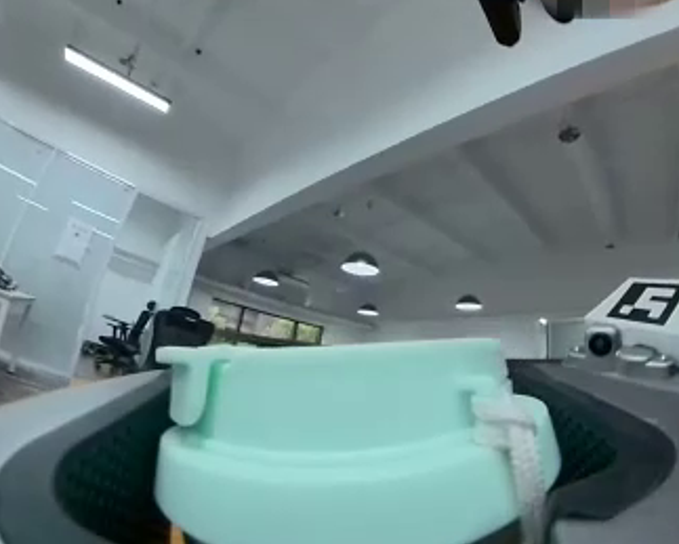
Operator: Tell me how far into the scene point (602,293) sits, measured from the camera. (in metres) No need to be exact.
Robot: 5.2
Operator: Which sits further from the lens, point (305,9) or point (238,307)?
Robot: point (238,307)
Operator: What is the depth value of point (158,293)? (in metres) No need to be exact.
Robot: 4.1
